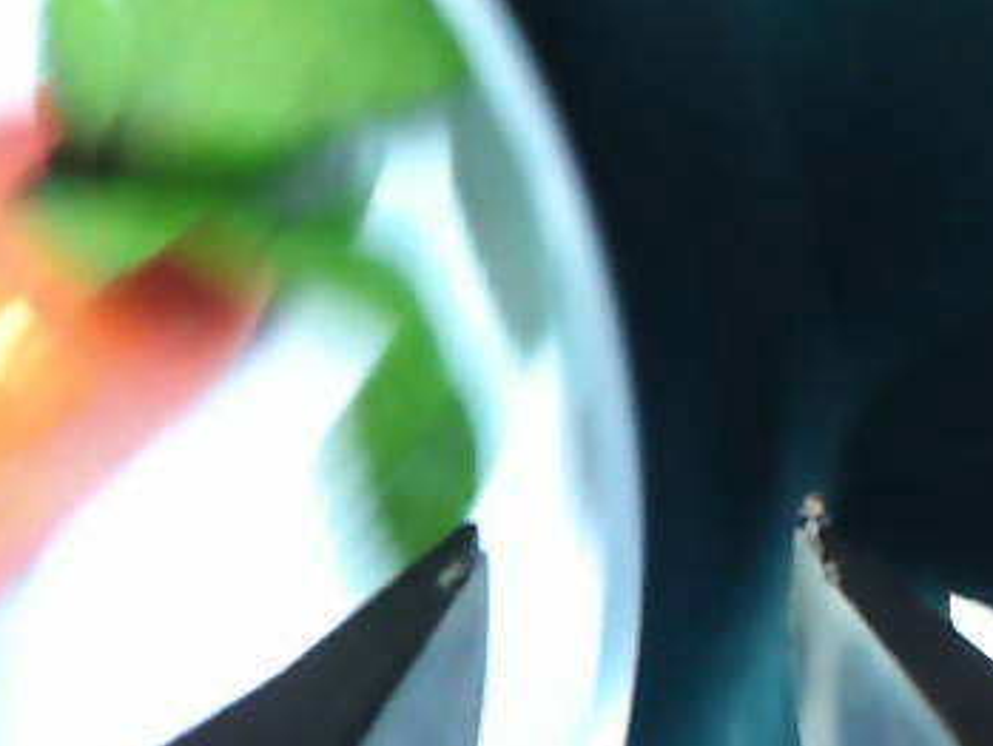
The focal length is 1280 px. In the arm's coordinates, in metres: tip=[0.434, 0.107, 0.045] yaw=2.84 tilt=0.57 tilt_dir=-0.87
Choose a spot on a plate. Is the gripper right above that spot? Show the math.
Plate: at (567, 488)
Where the gripper would land: (750, 561)
Offset right in the picture ≈ -0.020 m
Offset up in the picture ≈ 0.007 m
Picture right, in the arm's axes = (cos(yaw), sin(yaw)) = (cos(2.84), sin(2.84)) = (-0.955, 0.297)
Picture up, in the arm's axes = (-sin(yaw), cos(yaw)) = (-0.297, -0.955)
Move = offset right × picture right + offset up × picture up = -0.020 × (-0.955, 0.297) + 0.007 × (-0.297, -0.955) = (0.017, -0.013) m
Goal = tip + move = (0.434, 0.107) + (0.017, -0.013) = (0.451, 0.094) m
Length of the move = √(0.017² + (-0.013)²) = 0.021 m
Lined up (within 0.02 m)? 0.021 ≥ 0.02, so no
